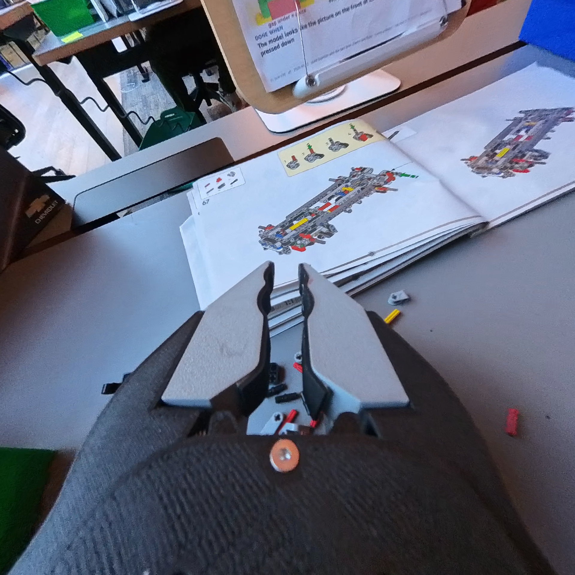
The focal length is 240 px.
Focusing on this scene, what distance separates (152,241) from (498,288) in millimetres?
357

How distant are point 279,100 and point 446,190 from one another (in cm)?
21.6

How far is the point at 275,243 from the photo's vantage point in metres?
0.231

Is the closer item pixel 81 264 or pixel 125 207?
pixel 81 264

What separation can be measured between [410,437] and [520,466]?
148 millimetres

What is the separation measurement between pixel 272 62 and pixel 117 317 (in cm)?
32.4

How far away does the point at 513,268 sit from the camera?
0.198 m

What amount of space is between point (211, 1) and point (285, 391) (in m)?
0.374

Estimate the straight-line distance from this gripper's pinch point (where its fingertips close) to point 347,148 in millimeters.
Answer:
202

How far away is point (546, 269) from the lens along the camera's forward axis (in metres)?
0.192

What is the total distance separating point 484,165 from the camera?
0.843ft

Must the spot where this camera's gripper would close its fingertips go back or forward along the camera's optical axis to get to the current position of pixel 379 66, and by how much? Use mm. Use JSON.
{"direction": "forward", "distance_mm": 151}

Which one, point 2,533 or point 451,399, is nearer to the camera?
point 451,399

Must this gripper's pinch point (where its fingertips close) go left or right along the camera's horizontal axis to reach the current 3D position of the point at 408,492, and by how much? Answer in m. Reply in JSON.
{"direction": "right", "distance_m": 0.023}

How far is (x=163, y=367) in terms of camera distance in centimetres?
7.2

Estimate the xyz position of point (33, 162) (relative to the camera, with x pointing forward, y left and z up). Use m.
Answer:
(2.235, 2.355, 1.161)

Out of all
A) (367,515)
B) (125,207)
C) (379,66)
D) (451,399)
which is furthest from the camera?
(125,207)

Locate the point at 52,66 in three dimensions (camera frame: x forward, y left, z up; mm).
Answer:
(3374, 3290, 3098)

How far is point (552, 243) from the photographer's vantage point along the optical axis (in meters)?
0.203

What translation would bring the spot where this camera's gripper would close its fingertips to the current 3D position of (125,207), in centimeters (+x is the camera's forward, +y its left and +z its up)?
(19.9, 23.6, 10.1)

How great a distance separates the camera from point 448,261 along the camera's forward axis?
0.696ft

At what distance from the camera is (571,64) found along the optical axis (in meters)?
0.330

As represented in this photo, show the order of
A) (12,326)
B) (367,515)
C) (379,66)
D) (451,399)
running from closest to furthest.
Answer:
(367,515)
(451,399)
(12,326)
(379,66)

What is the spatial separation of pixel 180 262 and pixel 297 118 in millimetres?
301

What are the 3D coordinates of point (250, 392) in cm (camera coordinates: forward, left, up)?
(7.1, 1.1, -3.1)

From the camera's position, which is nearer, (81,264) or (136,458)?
(136,458)

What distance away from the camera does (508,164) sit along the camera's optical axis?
25.1 centimetres
